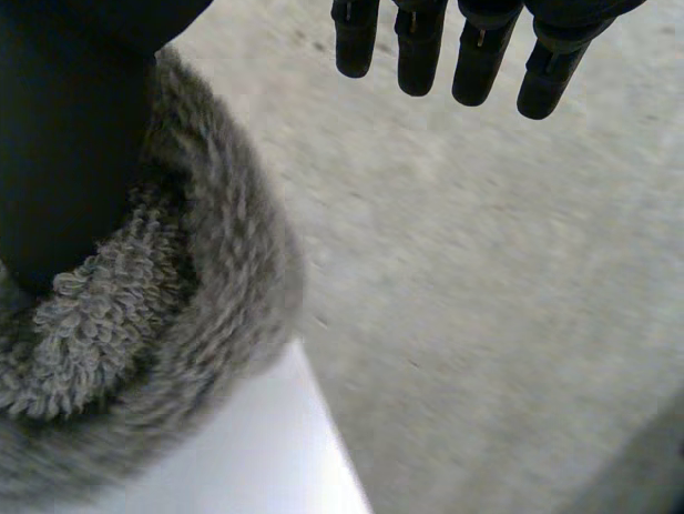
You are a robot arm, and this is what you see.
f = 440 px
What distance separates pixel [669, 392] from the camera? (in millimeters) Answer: Approx. 857 mm.
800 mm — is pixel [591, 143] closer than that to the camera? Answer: Yes.
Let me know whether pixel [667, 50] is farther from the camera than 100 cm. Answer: No.
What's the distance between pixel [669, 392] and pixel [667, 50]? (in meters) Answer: Approx. 0.64 m.
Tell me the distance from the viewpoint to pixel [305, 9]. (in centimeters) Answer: Approx. 44 cm.
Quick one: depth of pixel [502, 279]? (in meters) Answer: Approx. 0.64 m.
